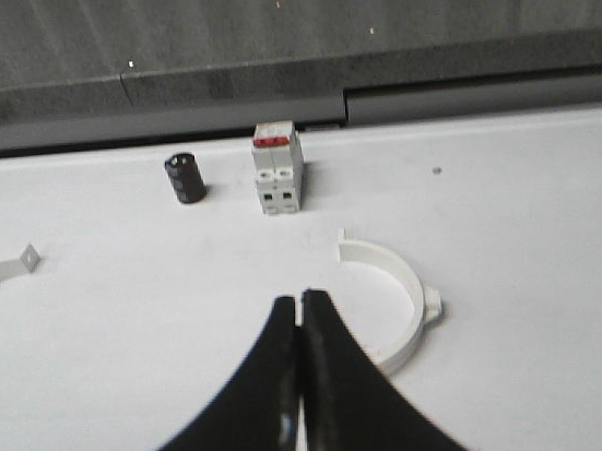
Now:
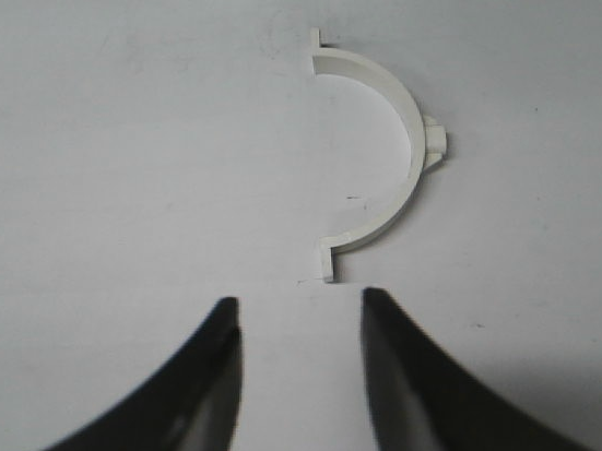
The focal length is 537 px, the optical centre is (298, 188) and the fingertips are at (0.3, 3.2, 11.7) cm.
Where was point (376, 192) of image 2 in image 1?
[386, 342]
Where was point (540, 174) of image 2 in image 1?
[520, 331]
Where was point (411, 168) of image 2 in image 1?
[412, 318]
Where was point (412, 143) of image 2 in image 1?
[414, 304]
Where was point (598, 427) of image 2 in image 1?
out of view
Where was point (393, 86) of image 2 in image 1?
[399, 263]
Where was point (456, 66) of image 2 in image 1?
[448, 256]
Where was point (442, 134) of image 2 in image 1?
[437, 296]
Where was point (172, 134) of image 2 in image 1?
[228, 301]
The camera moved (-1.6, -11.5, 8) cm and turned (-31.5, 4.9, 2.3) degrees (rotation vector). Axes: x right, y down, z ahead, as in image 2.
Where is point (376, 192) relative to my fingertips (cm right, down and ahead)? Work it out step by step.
In image 1: (386, 342)
Lens distortion: small
Without the rotation = (386, 342) rotated by (31.5, -4.9, -2.3) degrees = (338, 36)
Shift in y = 36 - 192 = -156 px
Pixels from centre = 36 - 188 = -152 px
Depth = (focal length * move down - pixels from centre * move ahead) / shift = (537 * (-11.5) - (-152) * 8) / (-156) = (-6175.5 - (-1216)) / (-156) = -4959.5 / (-156) = 31.8 cm
Right of the camera = (x - centre x) * depth / focal length = (376 - 298) * 31.8 / 537 = 4.6 cm
Down from the camera = (y - centre y) * depth / focal length = (192 - 188) * 31.8 / 537 = 0.2 cm
From the fingertips = (right, down, depth) - fingertips = (4.6, 0.2, 31.8) - (0.3, 3.2, 11.7) = (4.3, -3.0, 20.1) cm
If I closed now, would that point be between the fingertips? no
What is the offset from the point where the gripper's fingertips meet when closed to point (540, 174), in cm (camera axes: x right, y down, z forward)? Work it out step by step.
In image 1: (520, 331)
Lens distortion: small
Without the rotation = (520, 331) rotated by (31.5, -4.9, -2.3) degrees = (469, 20)
Shift in y = 20 - 174 = -154 px
Pixels from centre = 20 - 188 = -168 px
Depth = (focal length * move down - pixels from centre * move ahead) / shift = (537 * (-11.5) - (-168) * 8) / (-154) = (-6175.5 - (-1344)) / (-154) = -4831.5 / (-154) = 31.4 cm
Right of the camera ~ 14.0 cm
Down from the camera ~ -0.8 cm
From the fingertips = (right, down, depth) - fingertips = (14.0, -0.8, 31.4) - (0.3, 3.2, 11.7) = (13.7, -4.0, 19.7) cm
If I closed now, would that point be between the fingertips? no
